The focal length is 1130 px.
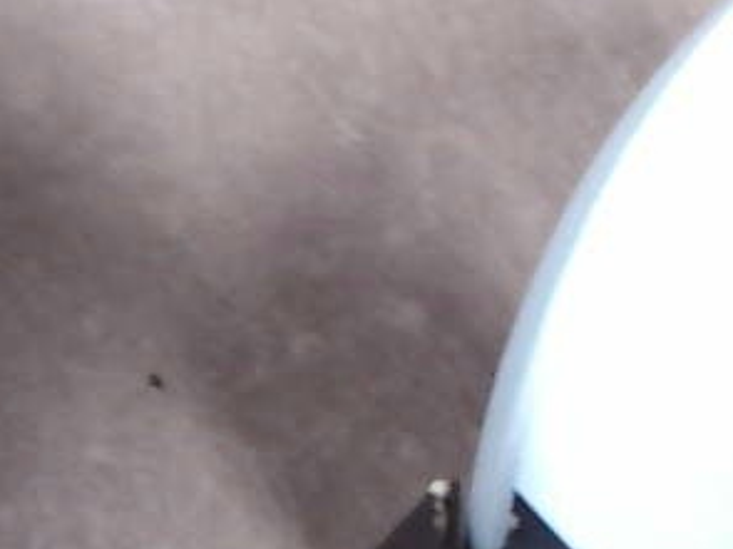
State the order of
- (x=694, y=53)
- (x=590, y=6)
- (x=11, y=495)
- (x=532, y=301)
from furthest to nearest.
(x=590, y=6), (x=11, y=495), (x=694, y=53), (x=532, y=301)

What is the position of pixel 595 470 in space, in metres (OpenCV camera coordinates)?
(0.030, 0.026, 0.147)

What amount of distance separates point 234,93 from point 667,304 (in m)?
0.171

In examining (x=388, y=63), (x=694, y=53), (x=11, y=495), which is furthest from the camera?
(x=388, y=63)

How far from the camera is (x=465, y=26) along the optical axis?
323 millimetres

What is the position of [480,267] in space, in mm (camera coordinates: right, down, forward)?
(30, -2, 296)

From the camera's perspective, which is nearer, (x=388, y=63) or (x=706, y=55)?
(x=706, y=55)

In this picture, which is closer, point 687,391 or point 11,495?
point 687,391

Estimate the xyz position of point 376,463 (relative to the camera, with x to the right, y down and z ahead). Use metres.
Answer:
(0.002, 0.046, 0.274)

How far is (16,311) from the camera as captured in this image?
270 mm

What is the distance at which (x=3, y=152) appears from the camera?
0.928ft

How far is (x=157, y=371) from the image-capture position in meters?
0.271

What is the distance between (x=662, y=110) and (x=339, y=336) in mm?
148

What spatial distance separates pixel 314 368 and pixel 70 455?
0.059 m

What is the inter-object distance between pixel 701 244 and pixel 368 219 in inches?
5.74

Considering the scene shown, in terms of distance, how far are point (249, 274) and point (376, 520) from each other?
0.068m

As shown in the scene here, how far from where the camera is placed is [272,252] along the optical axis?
0.286 m

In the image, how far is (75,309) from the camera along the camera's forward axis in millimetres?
272

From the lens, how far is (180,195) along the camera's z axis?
0.286 metres

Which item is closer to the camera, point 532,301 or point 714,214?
point 532,301

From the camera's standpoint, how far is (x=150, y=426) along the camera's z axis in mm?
267

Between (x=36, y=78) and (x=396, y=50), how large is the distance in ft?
0.307

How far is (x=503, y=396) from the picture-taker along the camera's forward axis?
0.389ft
